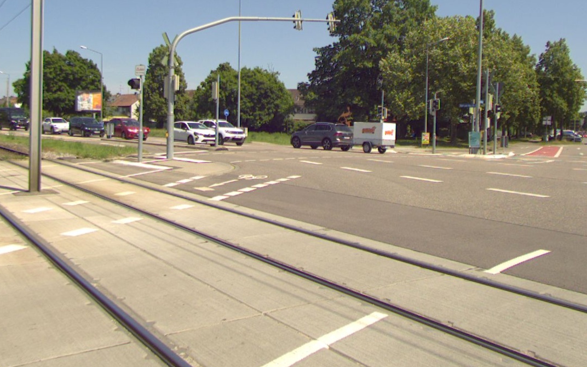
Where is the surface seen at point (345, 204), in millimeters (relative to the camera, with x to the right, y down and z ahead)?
(953, 358, 10291)

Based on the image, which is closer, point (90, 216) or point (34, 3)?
point (90, 216)

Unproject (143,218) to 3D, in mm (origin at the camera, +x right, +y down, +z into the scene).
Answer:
(-2344, 521, 8425)

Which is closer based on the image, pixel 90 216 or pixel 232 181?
pixel 90 216

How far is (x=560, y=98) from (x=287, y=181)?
74.5 metres

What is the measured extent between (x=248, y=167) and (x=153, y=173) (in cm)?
313

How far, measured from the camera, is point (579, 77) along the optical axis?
3049 inches

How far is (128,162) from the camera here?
63.1 ft

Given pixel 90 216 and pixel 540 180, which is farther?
pixel 540 180

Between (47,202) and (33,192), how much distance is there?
4.86 ft

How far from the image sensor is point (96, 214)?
8666 millimetres

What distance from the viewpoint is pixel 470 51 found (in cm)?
4907

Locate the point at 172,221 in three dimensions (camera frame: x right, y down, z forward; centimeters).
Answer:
(-186, 55, 827)

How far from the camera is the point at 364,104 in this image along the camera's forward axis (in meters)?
68.2

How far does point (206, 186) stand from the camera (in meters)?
12.5

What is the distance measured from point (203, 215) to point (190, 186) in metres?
3.82

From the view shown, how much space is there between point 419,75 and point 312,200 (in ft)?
134

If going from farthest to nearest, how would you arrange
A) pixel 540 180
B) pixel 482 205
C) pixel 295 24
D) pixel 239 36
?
pixel 239 36, pixel 295 24, pixel 540 180, pixel 482 205

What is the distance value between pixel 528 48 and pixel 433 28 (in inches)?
1277

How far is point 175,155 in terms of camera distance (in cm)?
2319

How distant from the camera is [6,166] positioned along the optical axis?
1649cm

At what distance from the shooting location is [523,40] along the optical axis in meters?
75.5

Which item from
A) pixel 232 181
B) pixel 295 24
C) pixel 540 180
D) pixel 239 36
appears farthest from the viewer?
pixel 239 36
